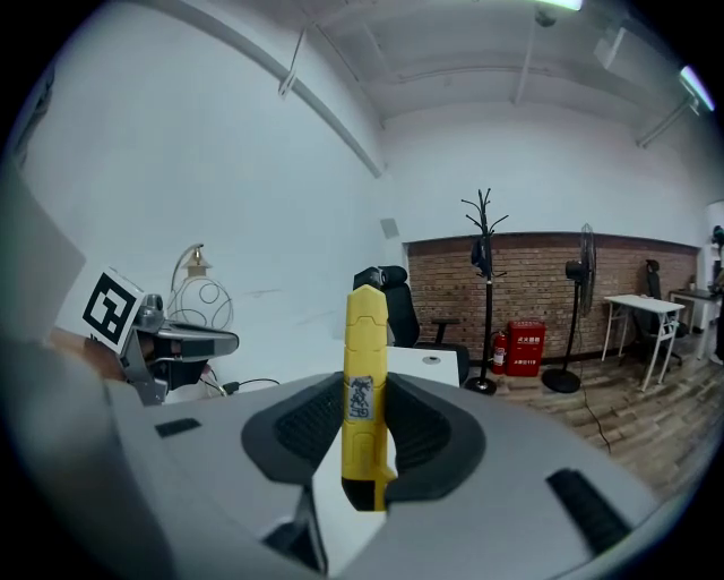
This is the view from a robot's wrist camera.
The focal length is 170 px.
depth from camera for the small white sticker at [359, 400]
approx. 9.9 cm
depth from camera for the spot at [296, 316]
approx. 70.3 cm
depth from camera for the yellow plastic utility knife at [367, 329]
approx. 11.2 cm
depth from camera for the half-hidden utility knife at [364, 374]
approx. 10.3 cm
depth from camera for the spot at [490, 295]
approx. 125.9 cm
